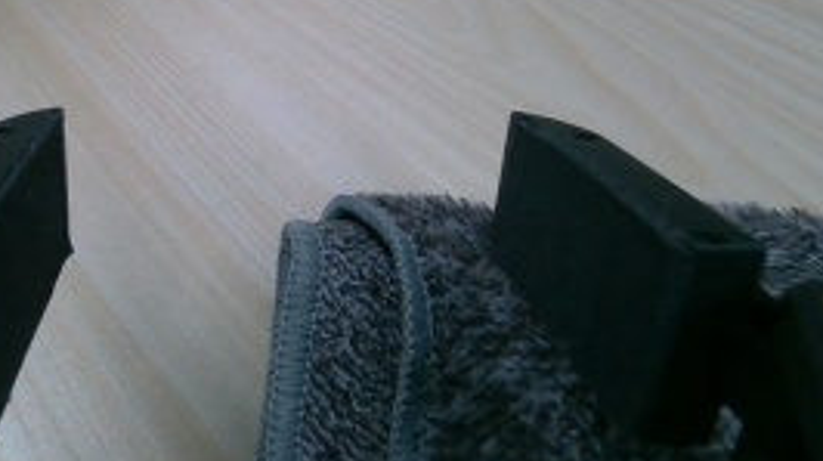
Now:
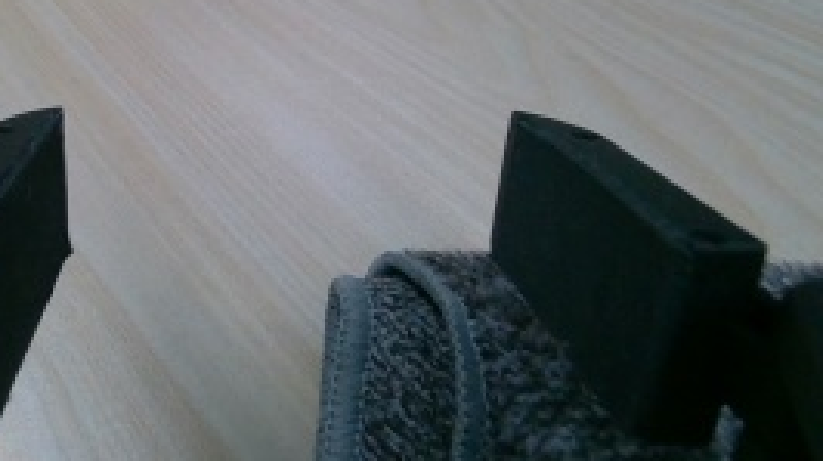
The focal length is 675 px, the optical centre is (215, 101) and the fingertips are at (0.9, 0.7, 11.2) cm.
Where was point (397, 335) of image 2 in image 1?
[347, 276]
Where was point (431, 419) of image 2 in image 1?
[379, 357]
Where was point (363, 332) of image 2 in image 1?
[314, 273]
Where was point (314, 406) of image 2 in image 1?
[265, 352]
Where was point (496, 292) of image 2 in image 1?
[446, 232]
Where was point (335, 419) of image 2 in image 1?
[285, 359]
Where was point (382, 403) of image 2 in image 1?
[331, 342]
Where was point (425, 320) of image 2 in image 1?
[375, 261]
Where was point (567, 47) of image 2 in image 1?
[523, 1]
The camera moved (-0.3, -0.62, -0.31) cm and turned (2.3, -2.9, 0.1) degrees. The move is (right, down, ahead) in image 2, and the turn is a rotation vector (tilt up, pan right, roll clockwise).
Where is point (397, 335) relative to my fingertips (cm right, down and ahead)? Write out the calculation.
Match in image 1: (347, 276)
Lens distortion: small
Without the rotation = (347, 276) rotated by (-2.3, 2.9, -0.1) degrees = (385, 307)
Disparity in y = 307 - 335 = -28 px
Pixels from centre = 307 - 101 = 206 px
Depth = (focal length * move down - pixels from centre * move ahead) / disparity = (675 * (-0.62) - 206 * (-0.31)) / (-28) = (-418.5 - (-63.86)) / (-28) = -354.64 / (-28) = 12.7 cm
Right of the camera = (x - centre x) * depth / focal length = (397 - 215) * 12.7 / 675 = 3.4 cm
Down from the camera = (y - centre y) * depth / focal length = (335 - 101) * 12.7 / 675 = 4.4 cm
From the fingertips = (right, down, depth) - fingertips = (3.4, 4.4, 12.7) - (0.9, 0.7, 11.2) = (2.5, 3.7, 1.5) cm
Between the fingers? no
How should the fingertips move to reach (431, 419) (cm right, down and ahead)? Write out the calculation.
Match in image 1: (379, 357)
Lens distortion: small
Without the rotation = (379, 357) rotated by (-2.3, 2.9, -0.1) degrees = (419, 392)
Disparity in y = 392 - 419 = -27 px
Pixels from centre = 392 - 101 = 291 px
Depth = (focal length * move down - pixels from centre * move ahead) / disparity = (675 * (-0.62) - 291 * (-0.31)) / (-27) = (-418.5 - (-90.21)) / (-27) = -328.29 / (-27) = 12.2 cm
Right of the camera = (x - centre x) * depth / focal length = (431 - 215) * 12.2 / 675 = 3.9 cm
Down from the camera = (y - centre y) * depth / focal length = (419 - 101) * 12.2 / 675 = 5.7 cm
From the fingertips = (right, down, depth) - fingertips = (3.9, 5.7, 12.2) - (0.9, 0.7, 11.2) = (3.0, 5.0, 1.0) cm
Between the fingers? no
